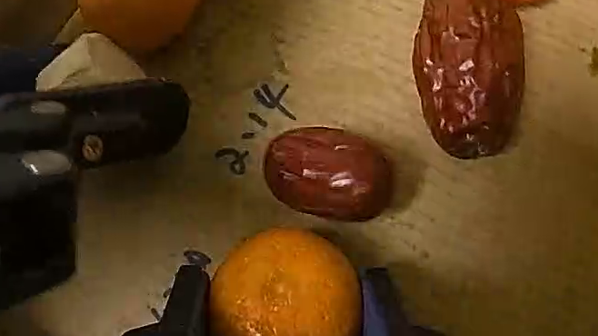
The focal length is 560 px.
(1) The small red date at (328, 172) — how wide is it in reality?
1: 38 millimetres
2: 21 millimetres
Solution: 2
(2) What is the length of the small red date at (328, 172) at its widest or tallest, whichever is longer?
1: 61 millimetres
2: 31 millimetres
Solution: 2
